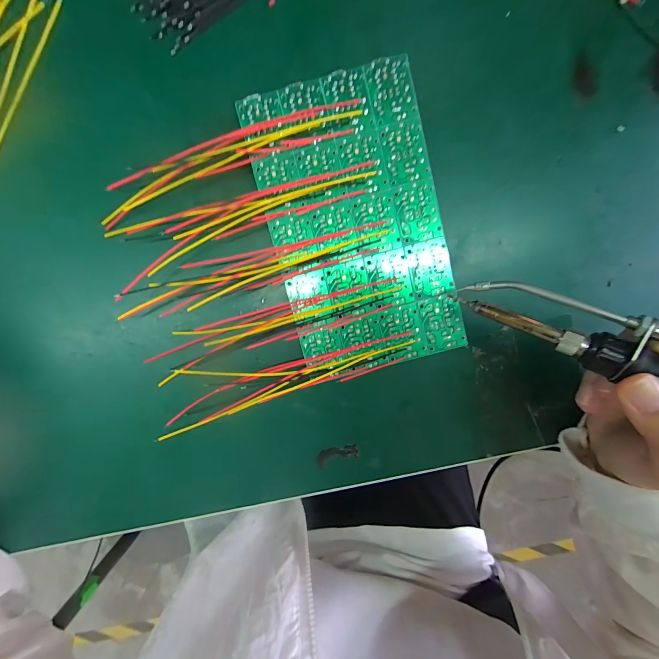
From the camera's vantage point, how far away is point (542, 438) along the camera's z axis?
0.22 meters

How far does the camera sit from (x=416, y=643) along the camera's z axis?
250mm

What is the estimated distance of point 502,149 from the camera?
7.87 inches

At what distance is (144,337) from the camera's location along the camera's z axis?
0.701 feet

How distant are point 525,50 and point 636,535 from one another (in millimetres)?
307

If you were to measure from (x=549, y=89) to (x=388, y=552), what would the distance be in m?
0.43

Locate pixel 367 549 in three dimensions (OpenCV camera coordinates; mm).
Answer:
(42, 244, 348)

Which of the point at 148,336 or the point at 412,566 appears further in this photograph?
the point at 412,566

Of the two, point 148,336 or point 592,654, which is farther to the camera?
point 592,654

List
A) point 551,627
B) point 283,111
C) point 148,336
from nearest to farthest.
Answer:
1. point 283,111
2. point 148,336
3. point 551,627

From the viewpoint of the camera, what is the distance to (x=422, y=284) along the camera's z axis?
0.640ft

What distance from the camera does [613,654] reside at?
235mm

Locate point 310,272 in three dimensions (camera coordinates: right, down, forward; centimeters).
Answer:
(-1.2, -3.6, 19.5)

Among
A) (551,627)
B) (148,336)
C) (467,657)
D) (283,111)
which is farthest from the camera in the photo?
(551,627)

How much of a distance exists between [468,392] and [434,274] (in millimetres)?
85

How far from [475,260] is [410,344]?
7.1cm

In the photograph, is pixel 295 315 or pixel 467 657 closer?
pixel 295 315

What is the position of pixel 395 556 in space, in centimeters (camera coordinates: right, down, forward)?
(7.2, 24.6, 34.1)

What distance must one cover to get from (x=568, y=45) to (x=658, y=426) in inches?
8.66

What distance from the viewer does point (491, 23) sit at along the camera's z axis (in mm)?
190

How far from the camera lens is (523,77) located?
0.19 metres

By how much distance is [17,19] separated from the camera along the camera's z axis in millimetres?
192

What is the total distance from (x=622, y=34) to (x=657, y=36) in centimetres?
2.0
